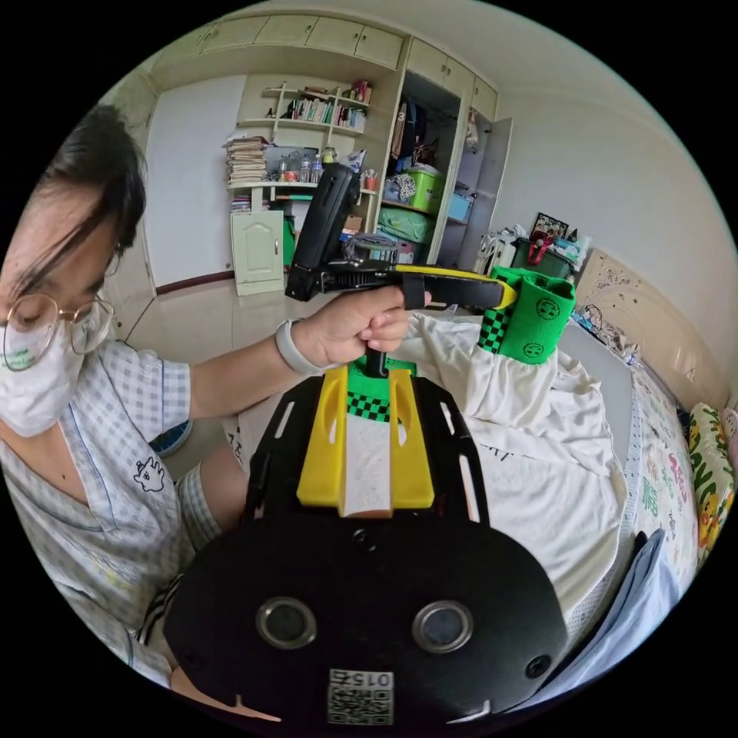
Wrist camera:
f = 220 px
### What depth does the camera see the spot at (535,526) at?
about 15.5 cm

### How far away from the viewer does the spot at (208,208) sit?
about 157.3 cm

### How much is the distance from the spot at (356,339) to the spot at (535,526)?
about 29.4 cm

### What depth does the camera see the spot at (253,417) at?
about 28.3 cm

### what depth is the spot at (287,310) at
about 178.7 cm

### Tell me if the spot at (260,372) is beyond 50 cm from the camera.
nope

